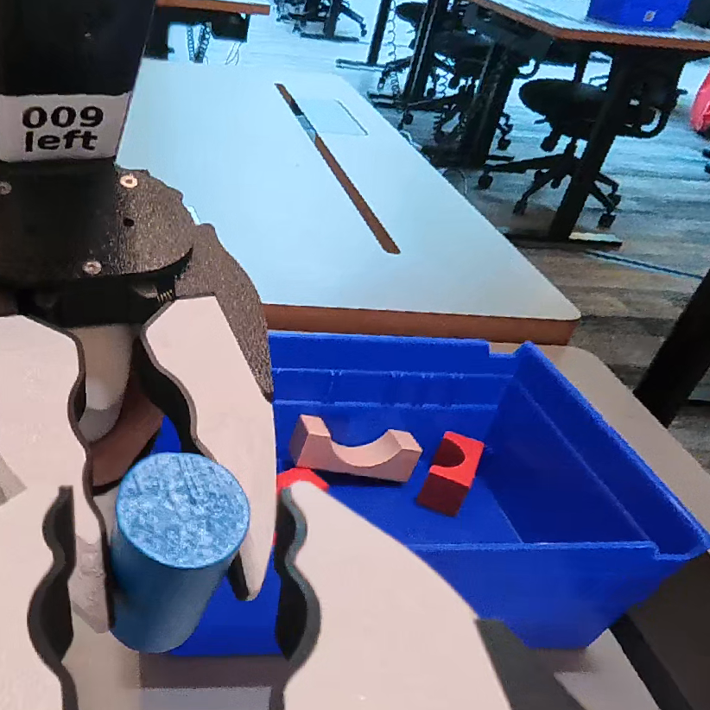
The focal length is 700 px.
How far away from the viewer does the surface at x=208, y=427 sit? A rough figure will do. 18 centimetres
what is distance of the surface at x=519, y=536 to the camera
A rough figure will do. 53 centimetres
Give me the range from the camera to the surface at x=178, y=628. A rough figure will do. 16 centimetres
Which is closer to where the photo was taken from, the surface at x=396, y=560 or the surface at x=281, y=81? the surface at x=396, y=560
Range to the surface at x=614, y=700? A rough figure will do. 42 centimetres
Give the 3D distance separating the surface at x=208, y=427 and the surface at x=178, y=628. A rough figure will do. 5 centimetres
Say how far the surface at x=375, y=234 is from the surface at x=614, y=700. A rough figure will do. 66 centimetres
Can you tell how far the surface at x=375, y=234 is from the camera? A rough figure will do. 97 centimetres
